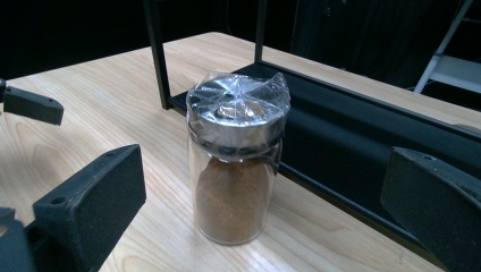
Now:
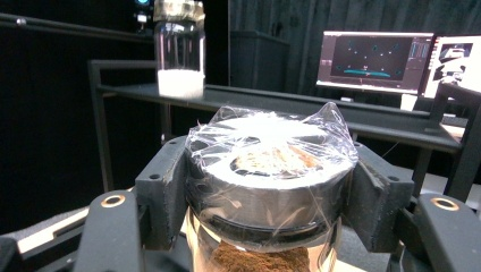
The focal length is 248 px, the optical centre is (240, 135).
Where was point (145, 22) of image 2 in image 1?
out of view
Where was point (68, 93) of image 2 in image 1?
out of view
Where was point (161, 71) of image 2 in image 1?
out of view
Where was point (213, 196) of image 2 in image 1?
moved
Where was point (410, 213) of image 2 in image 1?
on the gripper
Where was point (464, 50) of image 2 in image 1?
out of view
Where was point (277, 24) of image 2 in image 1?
out of view
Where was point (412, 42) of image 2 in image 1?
out of view
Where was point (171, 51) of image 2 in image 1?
out of view
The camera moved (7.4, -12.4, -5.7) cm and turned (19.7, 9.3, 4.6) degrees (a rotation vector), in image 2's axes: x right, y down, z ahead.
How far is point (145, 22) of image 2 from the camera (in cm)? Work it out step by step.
In image 1: out of view, so can't triangulate
Estimated depth ≈ 129.6 cm
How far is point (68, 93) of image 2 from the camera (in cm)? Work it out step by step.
In image 1: out of view, so can't triangulate
Estimated depth ≈ 108.8 cm
